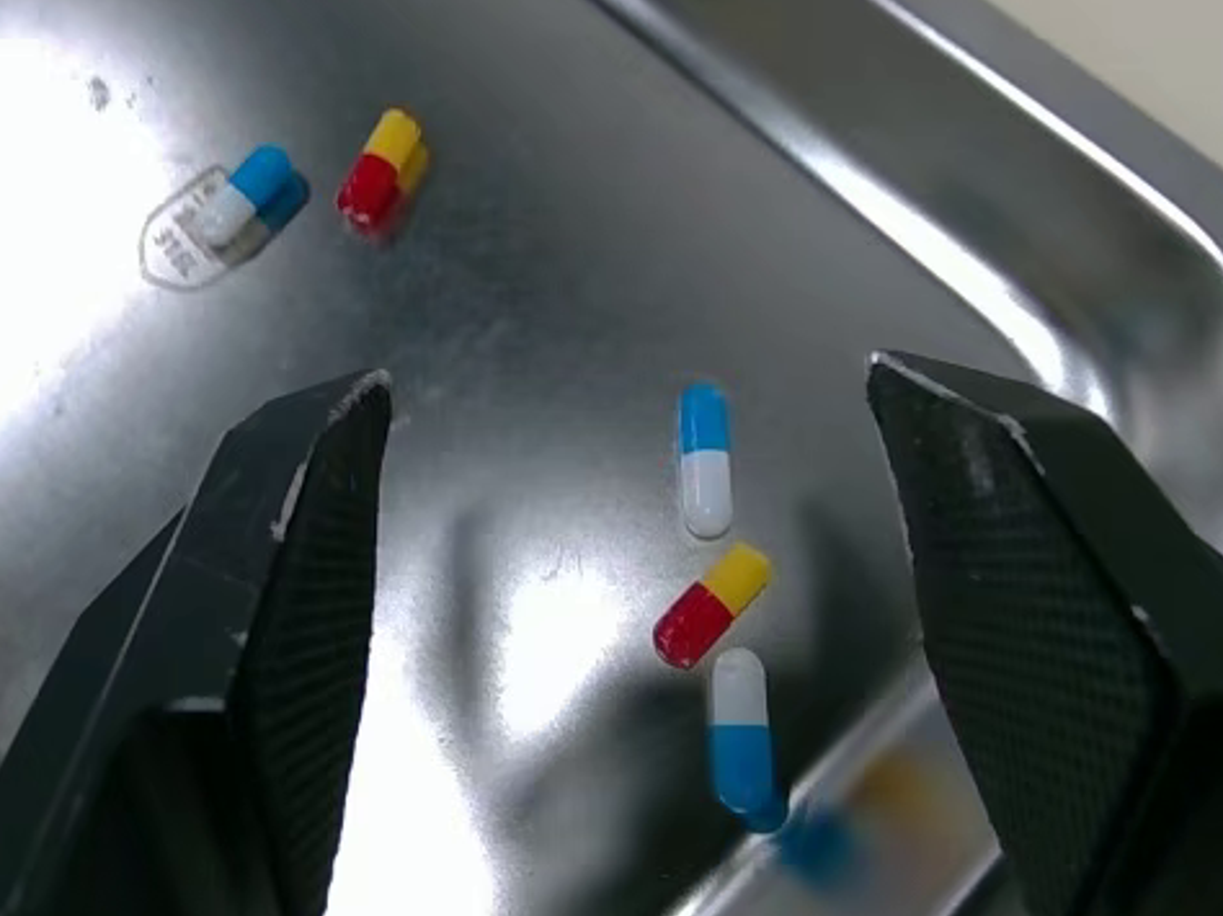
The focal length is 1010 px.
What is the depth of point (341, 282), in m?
0.167
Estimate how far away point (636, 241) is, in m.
0.166
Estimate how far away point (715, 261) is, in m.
0.163
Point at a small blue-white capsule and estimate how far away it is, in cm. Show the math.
Position in the image: (703, 416)
Endpoints: (701, 385), (708, 537)
Size in the image = √((708 - 701)² + (537 - 385)²) = 152 px
True size ≈ 2.3 cm
Distance from the camera = focal length × true size / size in the image = 1010 × 2.3 / 152 = 15.3 cm
